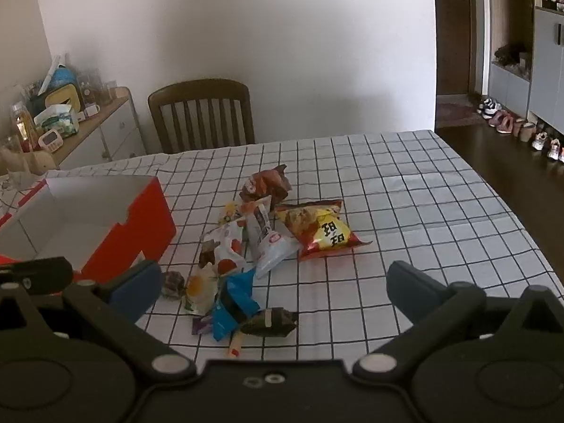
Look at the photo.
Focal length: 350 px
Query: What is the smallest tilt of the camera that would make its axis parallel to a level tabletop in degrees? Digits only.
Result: 36
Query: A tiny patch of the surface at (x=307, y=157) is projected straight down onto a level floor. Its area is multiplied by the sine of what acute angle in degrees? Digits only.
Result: 90
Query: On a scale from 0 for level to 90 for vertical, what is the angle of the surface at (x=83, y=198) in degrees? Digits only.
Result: 86
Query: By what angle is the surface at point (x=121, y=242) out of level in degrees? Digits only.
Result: 86
